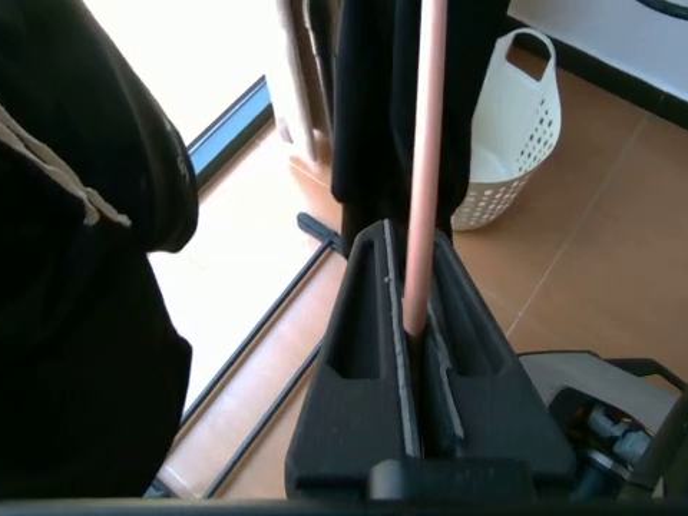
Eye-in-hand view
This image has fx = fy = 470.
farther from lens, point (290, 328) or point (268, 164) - point (268, 164)
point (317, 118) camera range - 4 feet
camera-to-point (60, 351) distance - 1 foot
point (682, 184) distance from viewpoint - 4 feet
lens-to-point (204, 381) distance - 4 feet
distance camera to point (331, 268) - 4 feet
